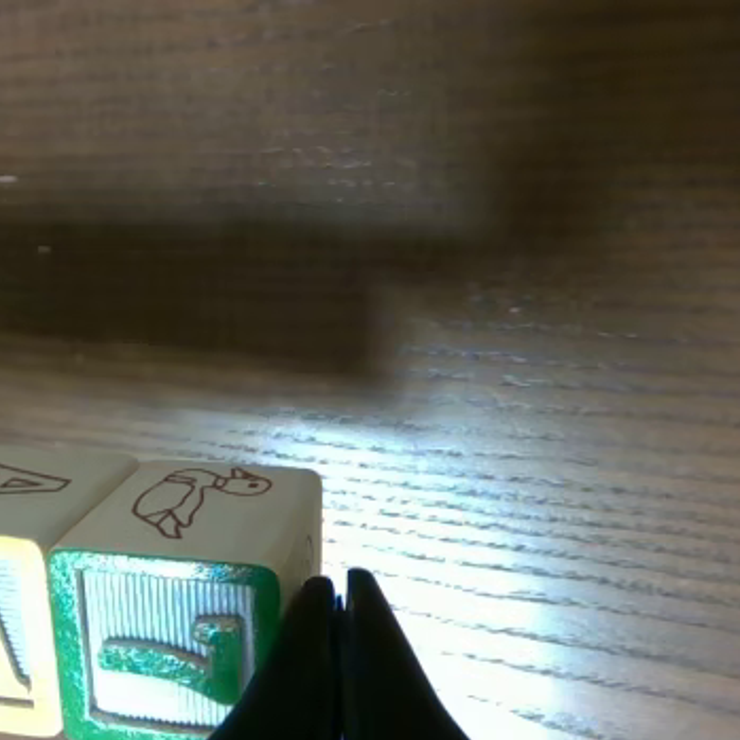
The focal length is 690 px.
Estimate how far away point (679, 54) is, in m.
0.12
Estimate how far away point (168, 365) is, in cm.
15.8
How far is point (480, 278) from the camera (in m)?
0.14
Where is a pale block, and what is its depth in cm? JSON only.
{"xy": [183, 562], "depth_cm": 8.2}
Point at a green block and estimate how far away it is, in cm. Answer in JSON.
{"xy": [164, 622], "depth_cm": 8.4}
